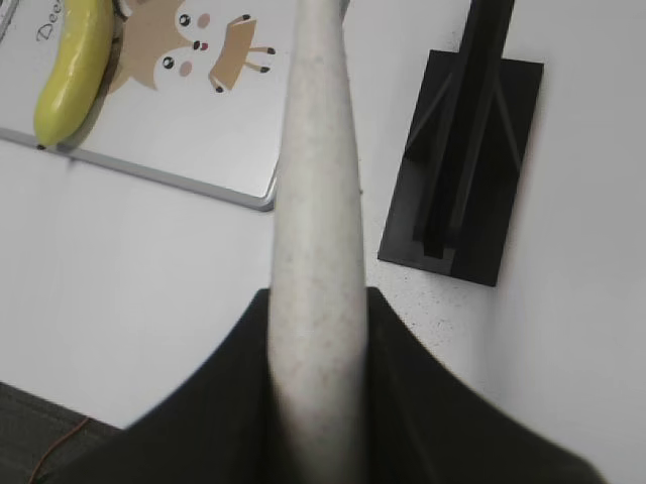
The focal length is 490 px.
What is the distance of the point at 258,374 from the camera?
0.270 feet

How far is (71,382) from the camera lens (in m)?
0.373

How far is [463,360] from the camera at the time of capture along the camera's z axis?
31.8cm

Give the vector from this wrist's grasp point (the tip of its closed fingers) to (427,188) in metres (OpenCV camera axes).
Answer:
(0.047, -0.041, 0.098)

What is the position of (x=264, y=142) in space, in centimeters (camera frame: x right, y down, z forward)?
(-4.5, -6.1, 37.2)

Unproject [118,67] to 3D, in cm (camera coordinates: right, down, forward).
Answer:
(-17.1, -13.0, 41.5)

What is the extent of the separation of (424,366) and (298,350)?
0.86 inches

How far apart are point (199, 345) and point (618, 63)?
34.7cm

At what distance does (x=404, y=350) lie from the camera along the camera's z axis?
8.8 cm

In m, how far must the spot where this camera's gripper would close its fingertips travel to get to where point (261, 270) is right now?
0.241

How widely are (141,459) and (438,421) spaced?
0.124 feet

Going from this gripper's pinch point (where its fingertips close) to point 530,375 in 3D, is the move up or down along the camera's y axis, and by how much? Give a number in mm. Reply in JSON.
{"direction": "down", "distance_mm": 68}

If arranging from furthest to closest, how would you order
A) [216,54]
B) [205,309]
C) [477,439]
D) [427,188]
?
1. [216,54]
2. [205,309]
3. [427,188]
4. [477,439]

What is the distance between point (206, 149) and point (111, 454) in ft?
1.111

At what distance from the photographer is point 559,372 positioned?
0.305 metres

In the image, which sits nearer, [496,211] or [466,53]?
[466,53]

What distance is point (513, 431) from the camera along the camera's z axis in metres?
0.065

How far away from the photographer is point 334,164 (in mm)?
100

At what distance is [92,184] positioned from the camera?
403 millimetres

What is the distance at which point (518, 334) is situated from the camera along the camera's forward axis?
0.314 metres

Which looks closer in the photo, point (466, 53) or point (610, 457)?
point (466, 53)

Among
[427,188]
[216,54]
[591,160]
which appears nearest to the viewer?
[427,188]

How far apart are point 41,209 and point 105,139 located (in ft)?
0.256

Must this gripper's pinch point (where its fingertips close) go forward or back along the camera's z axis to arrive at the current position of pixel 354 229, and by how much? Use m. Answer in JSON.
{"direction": "back", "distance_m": 0.022}

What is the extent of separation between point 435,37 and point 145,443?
0.360m

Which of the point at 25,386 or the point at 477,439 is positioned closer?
the point at 477,439

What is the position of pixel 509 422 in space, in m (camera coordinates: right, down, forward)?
(0.025, 0.027, 0.067)
